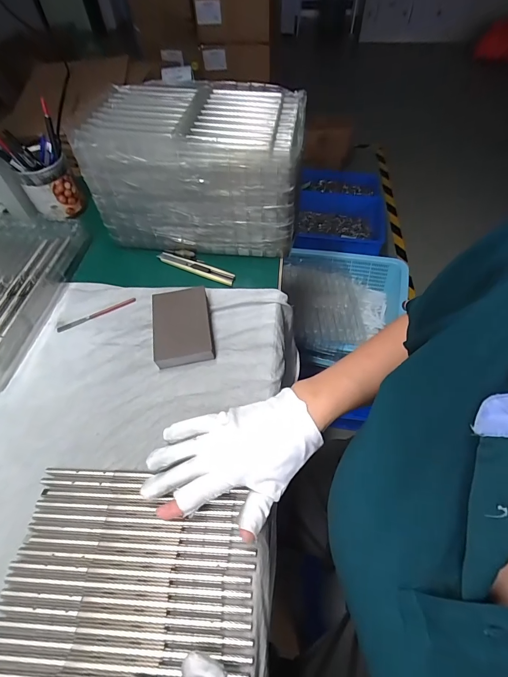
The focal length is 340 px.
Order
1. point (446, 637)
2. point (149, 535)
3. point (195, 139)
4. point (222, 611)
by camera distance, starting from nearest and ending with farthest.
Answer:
1. point (446, 637)
2. point (222, 611)
3. point (149, 535)
4. point (195, 139)

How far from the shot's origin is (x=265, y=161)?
0.40m

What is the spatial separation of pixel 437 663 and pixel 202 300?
0.38 metres

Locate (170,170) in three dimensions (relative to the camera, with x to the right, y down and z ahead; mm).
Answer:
(-102, -206, 421)

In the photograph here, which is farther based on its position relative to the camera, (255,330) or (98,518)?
(255,330)

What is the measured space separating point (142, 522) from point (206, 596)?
8.5 cm

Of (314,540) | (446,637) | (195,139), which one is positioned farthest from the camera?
(314,540)

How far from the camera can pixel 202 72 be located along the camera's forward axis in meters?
1.41

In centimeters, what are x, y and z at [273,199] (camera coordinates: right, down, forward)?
(2.5, -17.7, 43.9)

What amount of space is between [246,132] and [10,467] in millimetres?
454

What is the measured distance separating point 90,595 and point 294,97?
2.002 feet

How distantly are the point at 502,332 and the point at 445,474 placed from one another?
0.09m

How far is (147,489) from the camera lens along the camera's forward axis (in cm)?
31.6

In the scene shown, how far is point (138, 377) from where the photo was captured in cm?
41.6

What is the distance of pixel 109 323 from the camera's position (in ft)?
1.51

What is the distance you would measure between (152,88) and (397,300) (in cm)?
69.3

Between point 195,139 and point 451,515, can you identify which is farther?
point 195,139

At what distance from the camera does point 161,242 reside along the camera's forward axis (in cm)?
51.7

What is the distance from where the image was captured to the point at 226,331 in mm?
444

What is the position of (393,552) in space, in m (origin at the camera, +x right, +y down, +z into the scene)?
(0.085, 0.130, 0.209)

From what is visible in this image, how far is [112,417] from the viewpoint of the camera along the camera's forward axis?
389 millimetres

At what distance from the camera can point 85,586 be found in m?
0.30

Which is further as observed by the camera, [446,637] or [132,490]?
[132,490]
